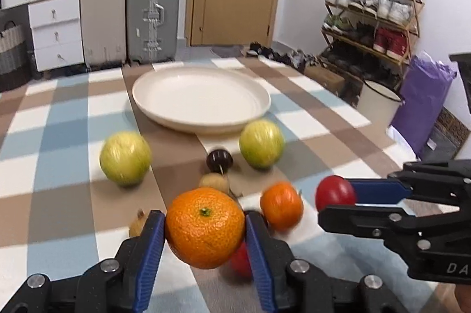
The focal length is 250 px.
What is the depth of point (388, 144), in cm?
34.0
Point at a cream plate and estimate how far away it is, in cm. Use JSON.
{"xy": [194, 99], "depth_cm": 37.5}
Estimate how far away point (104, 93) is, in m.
0.384
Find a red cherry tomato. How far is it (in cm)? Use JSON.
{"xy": [336, 190], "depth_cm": 14.4}
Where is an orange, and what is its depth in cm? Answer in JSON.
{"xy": [203, 220], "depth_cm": 11.0}
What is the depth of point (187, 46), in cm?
218.8
